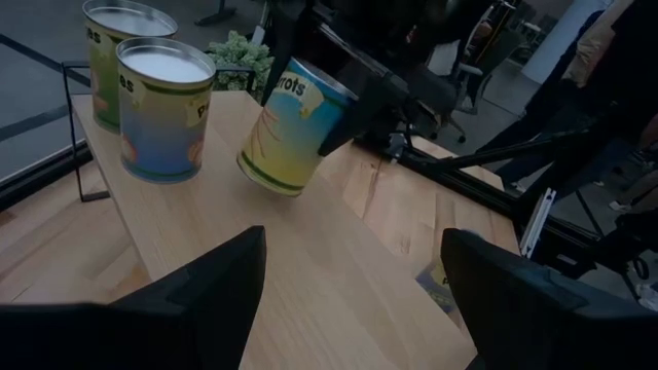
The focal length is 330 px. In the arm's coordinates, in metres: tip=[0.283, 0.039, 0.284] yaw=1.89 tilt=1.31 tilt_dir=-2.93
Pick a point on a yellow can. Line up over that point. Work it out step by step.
Yellow can: pixel (293, 127)
Where the gripper would land: below the image
Error right in the image ≈ -0.023 m
Error up in the image ≈ 0.162 m
Image right, in the arm's axes = (cos(yaw), sin(yaw)) = (cos(1.89), sin(1.89)) = (-0.314, 0.949)
Image up, in the arm's axes = (-sin(yaw), cos(yaw)) = (-0.949, -0.314)
Move = error right × image right + error up × image up = -0.023 × (-0.314, 0.949) + 0.162 × (-0.949, -0.314) = (-0.147, -0.073) m
Target = tip + move = (0.283, 0.039) + (-0.147, -0.073) = (0.136, -0.034) m
Distance to move = √((-0.147)² + (-0.073)²) = 0.164 m
Lined up already (within 0.02 m)? 0.164 ≥ 0.02, so no
